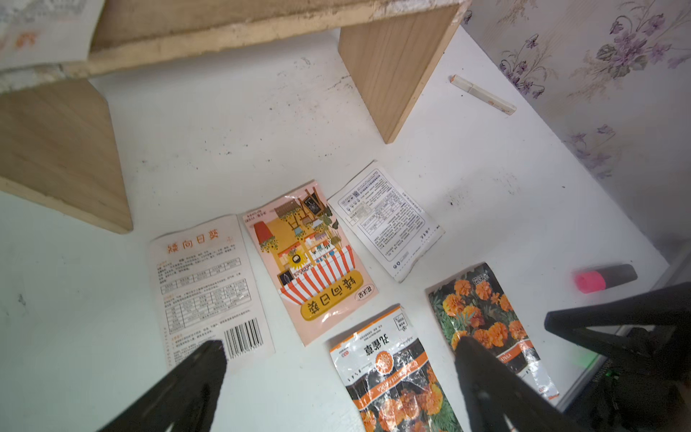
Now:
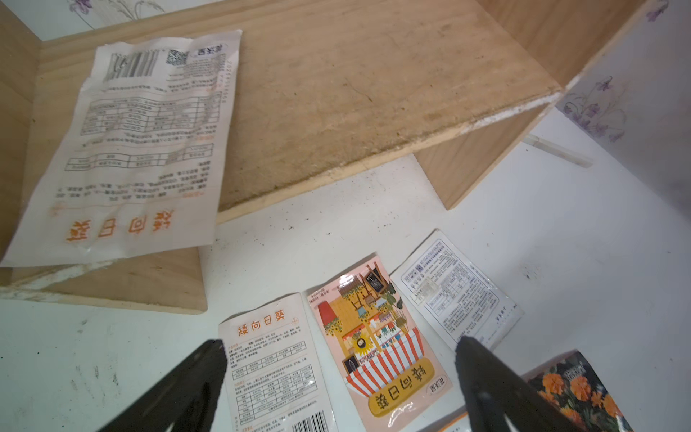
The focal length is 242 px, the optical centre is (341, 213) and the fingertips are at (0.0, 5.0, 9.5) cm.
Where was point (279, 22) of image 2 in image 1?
out of view
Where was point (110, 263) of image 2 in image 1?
out of view
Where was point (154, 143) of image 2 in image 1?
out of view
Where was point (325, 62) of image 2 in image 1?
out of view
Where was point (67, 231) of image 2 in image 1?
out of view
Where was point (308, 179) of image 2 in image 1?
[210, 30]
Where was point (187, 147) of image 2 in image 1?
out of view
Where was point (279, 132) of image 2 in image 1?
out of view
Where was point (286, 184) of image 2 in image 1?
[184, 31]
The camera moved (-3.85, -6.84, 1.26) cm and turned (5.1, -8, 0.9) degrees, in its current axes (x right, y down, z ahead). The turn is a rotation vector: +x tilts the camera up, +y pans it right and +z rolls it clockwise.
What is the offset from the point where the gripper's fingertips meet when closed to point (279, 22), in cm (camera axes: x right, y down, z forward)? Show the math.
In image 1: out of view, so can't triangulate
Depth ≈ 20.6 cm
Right of the camera ≈ -5.3 cm
Down from the camera ≈ -15.2 cm
From the fingertips = (right, down, depth) − fingertips = (-5.3, -15.2, 20.6) − (0.0, 5.0, 9.5) = (-5.3, -20.2, 11.1) cm
Between the fingers? no
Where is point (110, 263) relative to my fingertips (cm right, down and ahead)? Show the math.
In image 1: out of view, so can't triangulate
Depth ≈ 13.1 cm
Right of the camera = (x − centre x) × depth / focal length = (110 − 341) × 13.1 / 242 = -12.5 cm
Down from the camera = (y − centre y) × depth / focal length = (263 − 213) × 13.1 / 242 = 2.7 cm
From the fingertips = (right, down, depth) − fingertips = (-12.5, 2.7, 13.1) − (0.0, 5.0, 9.5) = (-12.5, -2.3, 3.6) cm
Between the fingers? no
